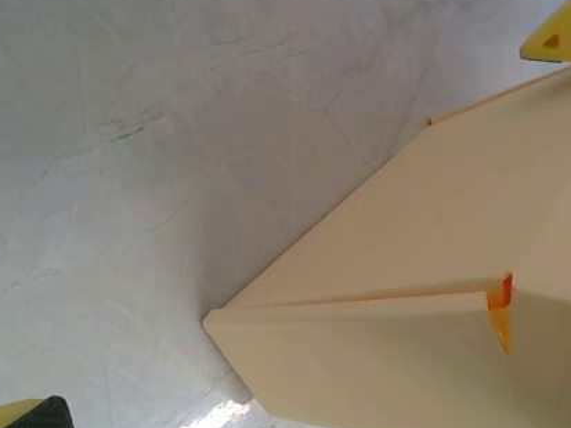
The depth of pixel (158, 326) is 16 centimeters.
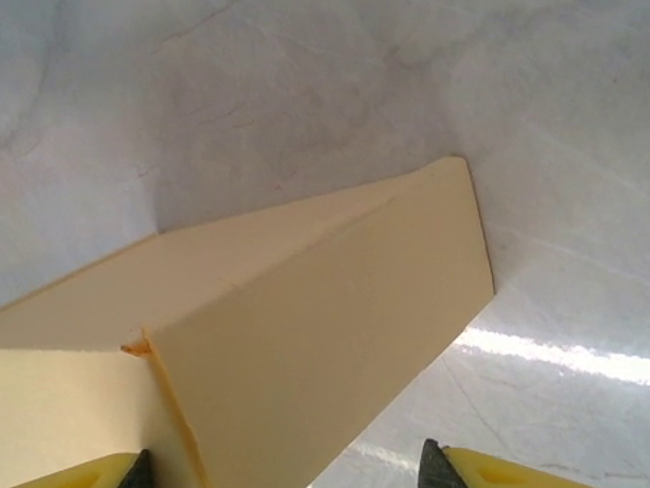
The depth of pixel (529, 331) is 16 centimeters.
